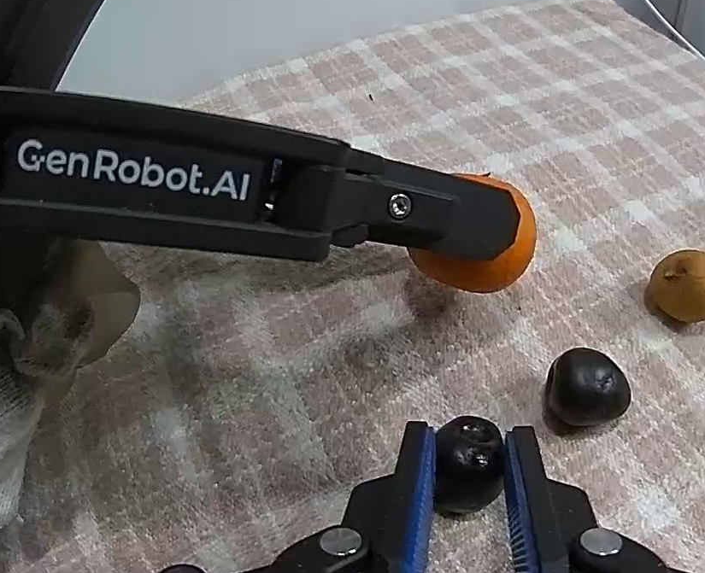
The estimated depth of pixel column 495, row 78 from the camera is 269 mm.
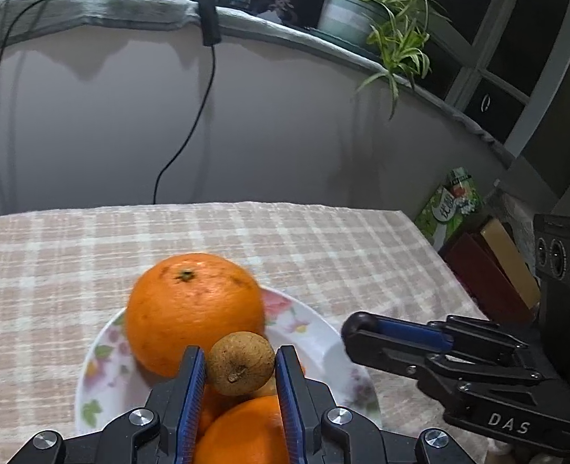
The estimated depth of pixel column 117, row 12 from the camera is 259 mm.
